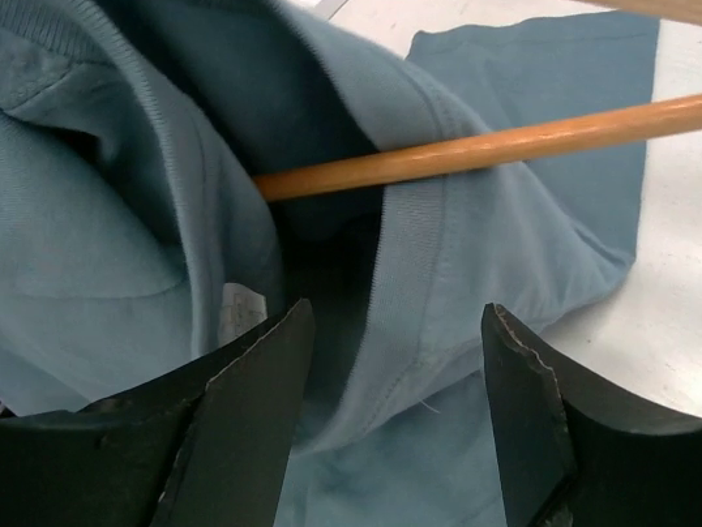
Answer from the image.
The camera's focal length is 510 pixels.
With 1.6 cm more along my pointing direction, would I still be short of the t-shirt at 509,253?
Yep
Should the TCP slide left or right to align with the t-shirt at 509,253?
right
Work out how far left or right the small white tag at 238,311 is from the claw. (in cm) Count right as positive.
-4.6
